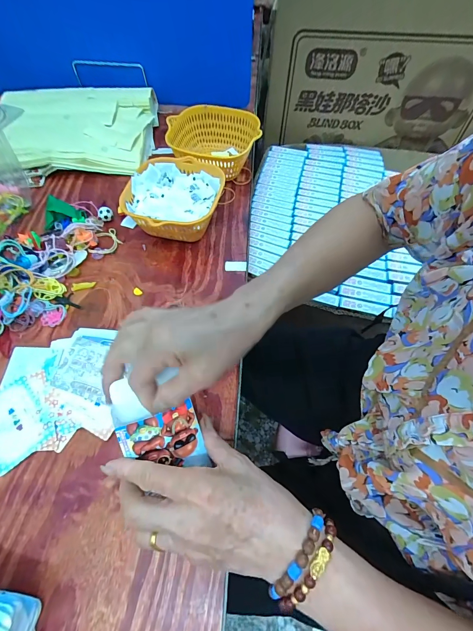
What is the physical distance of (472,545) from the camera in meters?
0.196

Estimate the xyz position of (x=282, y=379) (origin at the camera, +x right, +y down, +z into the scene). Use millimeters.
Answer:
(78, 109, 500)

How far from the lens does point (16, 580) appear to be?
262mm

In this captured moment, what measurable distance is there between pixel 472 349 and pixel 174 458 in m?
0.242

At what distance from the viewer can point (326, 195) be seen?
666 millimetres

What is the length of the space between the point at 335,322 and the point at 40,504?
1.523 feet

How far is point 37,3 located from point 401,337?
75.8 cm

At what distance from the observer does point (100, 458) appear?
1.020ft

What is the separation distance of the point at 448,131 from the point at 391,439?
0.832 meters

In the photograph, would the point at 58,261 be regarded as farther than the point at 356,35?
No

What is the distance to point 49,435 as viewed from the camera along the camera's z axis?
31.7 cm

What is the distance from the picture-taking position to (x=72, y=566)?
26.9cm

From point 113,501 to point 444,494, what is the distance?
288mm

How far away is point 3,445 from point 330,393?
1.442 feet

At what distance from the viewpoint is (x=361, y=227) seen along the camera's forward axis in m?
0.305

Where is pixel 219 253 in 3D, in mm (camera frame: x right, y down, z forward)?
(-26, -93, 449)

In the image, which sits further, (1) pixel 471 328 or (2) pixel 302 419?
(2) pixel 302 419

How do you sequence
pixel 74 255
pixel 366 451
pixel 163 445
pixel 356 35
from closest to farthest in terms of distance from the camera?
pixel 163 445, pixel 366 451, pixel 74 255, pixel 356 35

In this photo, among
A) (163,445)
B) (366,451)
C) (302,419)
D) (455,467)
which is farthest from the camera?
(302,419)

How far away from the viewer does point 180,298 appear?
41.0 centimetres

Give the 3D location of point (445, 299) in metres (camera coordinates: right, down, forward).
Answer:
(0.169, -0.013, 0.239)

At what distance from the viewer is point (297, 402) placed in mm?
495

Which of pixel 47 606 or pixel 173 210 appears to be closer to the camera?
pixel 47 606
